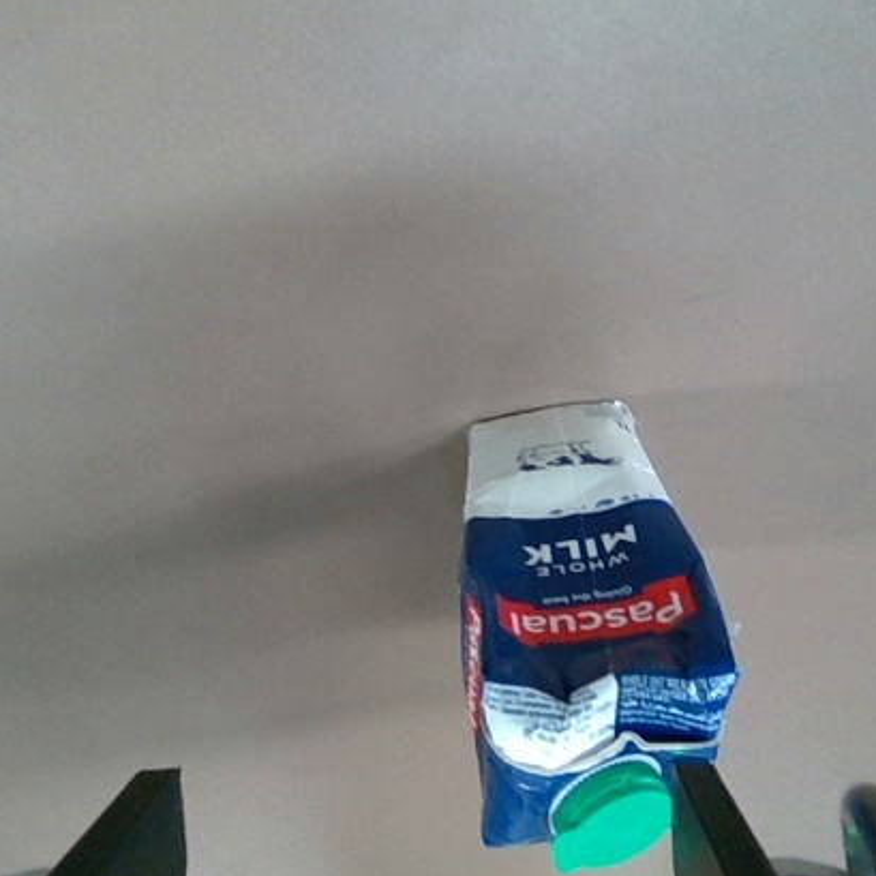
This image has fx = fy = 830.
### gripper pushed 0.8 in where it points... still short of the milk at (590, 645)? (yes/no)
Yes

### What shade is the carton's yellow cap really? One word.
Green

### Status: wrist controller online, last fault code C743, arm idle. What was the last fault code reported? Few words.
Fault code C743

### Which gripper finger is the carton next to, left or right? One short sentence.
The carton is next to the right gripper finger.

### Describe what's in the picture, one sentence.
A Pascual whole milk carton stands on a plain light surface, with dark gripper fingers at the bottom edge of the view.

### Where's the milk at (590, 645) relative to the claw, left or right?
Right

